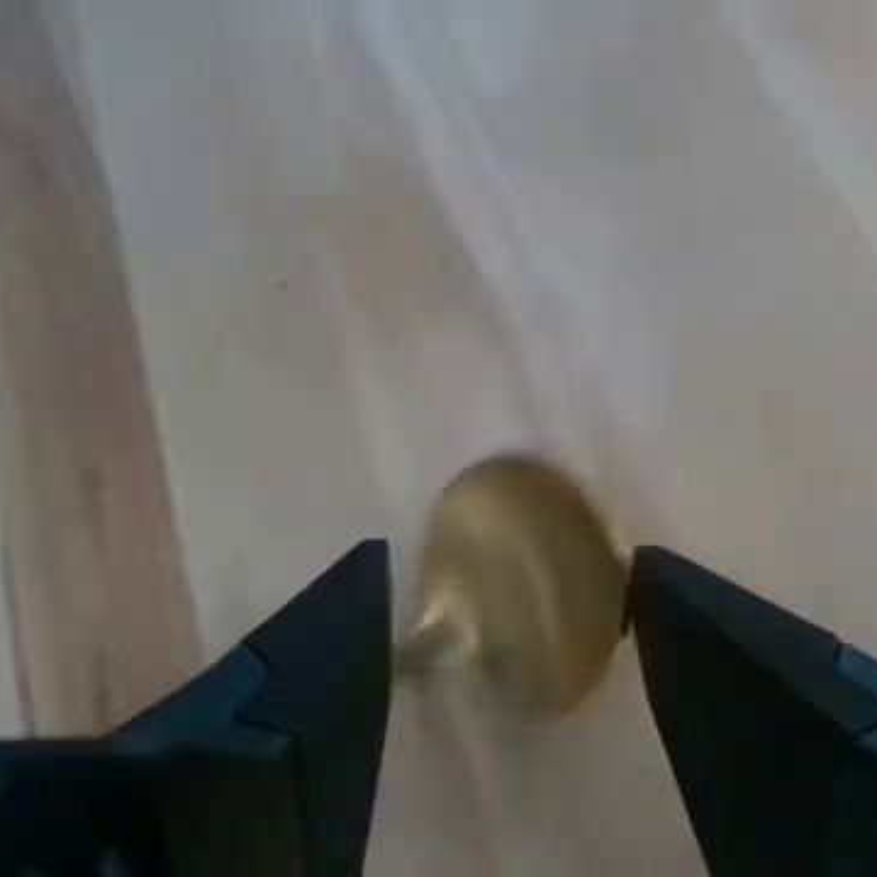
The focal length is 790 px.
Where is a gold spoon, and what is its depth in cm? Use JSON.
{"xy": [522, 619], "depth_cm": 11.2}
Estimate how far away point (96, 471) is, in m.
0.17
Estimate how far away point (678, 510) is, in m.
0.13
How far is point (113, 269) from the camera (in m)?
0.18
